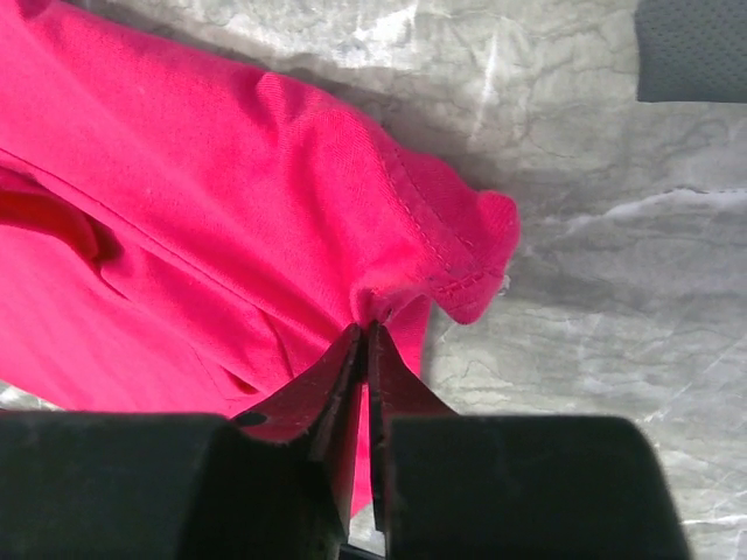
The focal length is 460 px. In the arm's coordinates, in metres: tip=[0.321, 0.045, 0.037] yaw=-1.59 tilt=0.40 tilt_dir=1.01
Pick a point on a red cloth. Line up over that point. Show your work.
Red cloth: pixel (206, 215)
Spot straight below the gripper: (391, 287)
Error right in the picture ≈ -0.064 m
Error up in the picture ≈ 0.025 m
Picture right, in the arm's axes = (cos(yaw), sin(yaw)) = (cos(-1.59), sin(-1.59)) = (-0.019, -1.000)
Picture up, in the arm's axes = (-sin(yaw), cos(yaw)) = (1.000, -0.019)
Move = error right * picture right + error up * picture up = -0.064 * (-0.019, -1.000) + 0.025 * (1.000, -0.019) = (0.026, 0.064) m
New position = tip + move = (0.321, 0.045) + (0.026, 0.064) = (0.347, 0.109) m
Length of the move = sqrt(0.026^2 + 0.064^2) = 0.069 m
Lined up before the move (within 0.02 m)? 0.069 >= 0.02, so no
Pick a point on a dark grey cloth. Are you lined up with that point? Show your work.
Dark grey cloth: pixel (691, 40)
Spot straight below the gripper: (391, 287)
Error right in the picture ≈ 0.064 m
Error up in the picture ≈ 0.087 m
Picture right, in the arm's axes = (cos(yaw), sin(yaw)) = (cos(-1.59), sin(-1.59)) = (-0.019, -1.000)
Picture up, in the arm's axes = (-sin(yaw), cos(yaw)) = (1.000, -0.019)
Move = error right * picture right + error up * picture up = 0.064 * (-0.019, -1.000) + 0.087 * (1.000, -0.019) = (0.086, -0.066) m
New position = tip + move = (0.321, 0.045) + (0.086, -0.066) = (0.407, -0.021) m
Length of the move = sqrt(0.086^2 + (-0.066)^2) = 0.108 m
Lined up (within 0.02 m)? 0.108 >= 0.02, so no
